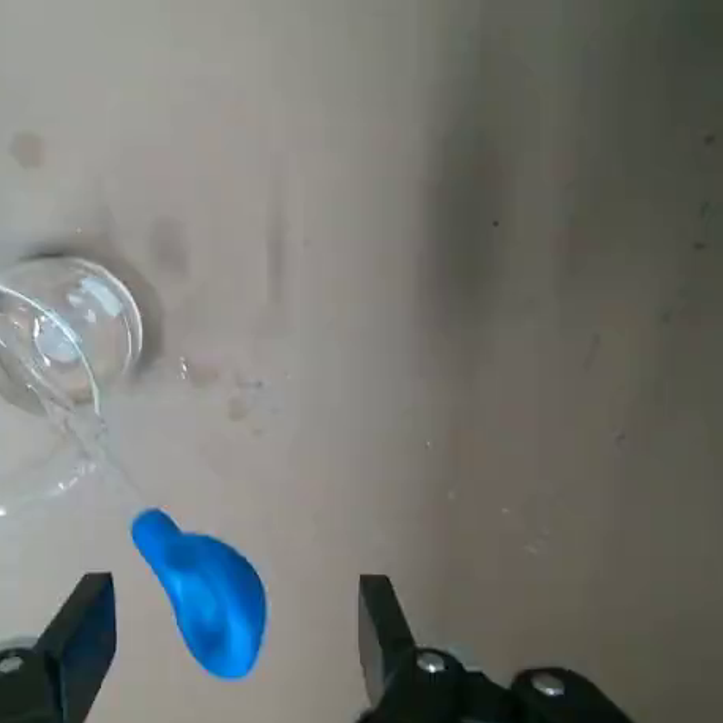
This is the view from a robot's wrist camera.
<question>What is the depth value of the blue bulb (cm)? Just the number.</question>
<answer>16</answer>
